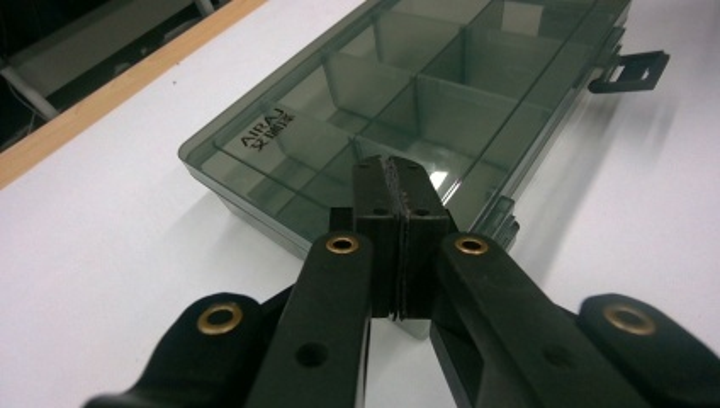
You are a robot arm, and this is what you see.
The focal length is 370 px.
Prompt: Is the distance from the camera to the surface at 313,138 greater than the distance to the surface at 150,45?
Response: no

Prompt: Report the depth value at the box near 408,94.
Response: Its depth is about 18 centimetres.

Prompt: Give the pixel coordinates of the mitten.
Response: I can't find the mitten in this picture.

